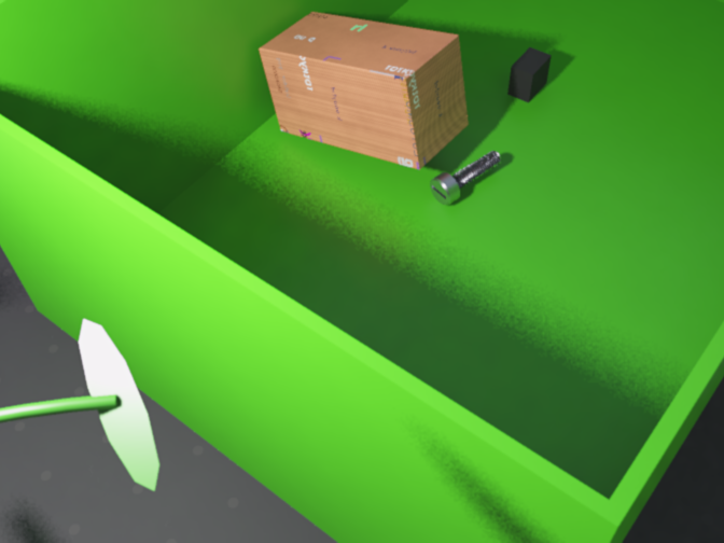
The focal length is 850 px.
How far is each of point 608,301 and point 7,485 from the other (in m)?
0.406

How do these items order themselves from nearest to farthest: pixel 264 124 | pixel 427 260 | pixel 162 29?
pixel 162 29 < pixel 427 260 < pixel 264 124

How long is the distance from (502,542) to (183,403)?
23.8cm

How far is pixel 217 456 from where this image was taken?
52.5 cm

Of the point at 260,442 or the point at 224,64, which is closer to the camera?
the point at 260,442

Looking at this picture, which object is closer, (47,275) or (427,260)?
(47,275)

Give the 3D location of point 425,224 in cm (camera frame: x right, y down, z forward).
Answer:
(4.6, -3.4, 63.1)

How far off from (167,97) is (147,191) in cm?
7.3

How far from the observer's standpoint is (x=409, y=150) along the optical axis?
1.997ft

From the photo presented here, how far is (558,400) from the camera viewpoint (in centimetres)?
53.9

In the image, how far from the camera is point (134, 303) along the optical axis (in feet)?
1.431

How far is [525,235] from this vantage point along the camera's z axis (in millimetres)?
622

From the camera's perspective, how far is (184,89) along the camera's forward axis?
1.988 feet

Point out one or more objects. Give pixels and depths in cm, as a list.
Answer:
- block (529, 74): 68.8 cm
- box (367, 86): 59.5 cm
- bolt (463, 177): 63.8 cm

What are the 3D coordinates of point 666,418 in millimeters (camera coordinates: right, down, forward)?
(101, 49, 289)

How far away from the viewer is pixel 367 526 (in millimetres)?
432

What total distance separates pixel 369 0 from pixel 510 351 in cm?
35.5

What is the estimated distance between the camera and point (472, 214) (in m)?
0.635
